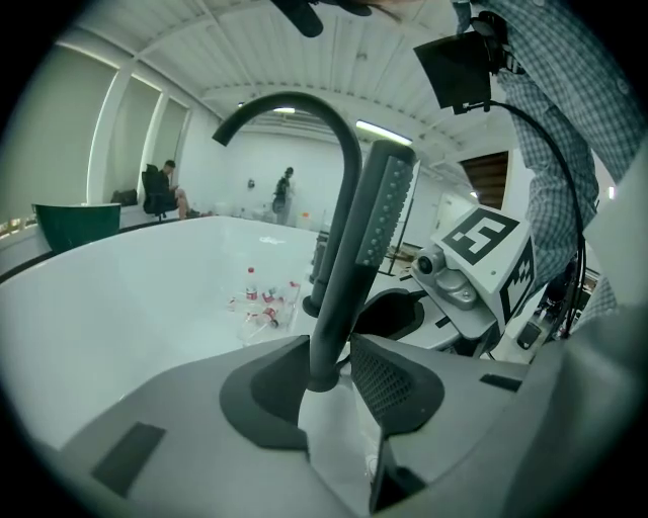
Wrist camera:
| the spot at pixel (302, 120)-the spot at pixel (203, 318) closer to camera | the spot at pixel (203, 318) |
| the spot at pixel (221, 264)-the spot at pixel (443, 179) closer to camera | the spot at pixel (221, 264) |
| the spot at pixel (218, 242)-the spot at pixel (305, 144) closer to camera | the spot at pixel (218, 242) |
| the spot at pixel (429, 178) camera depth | 13.5 feet |
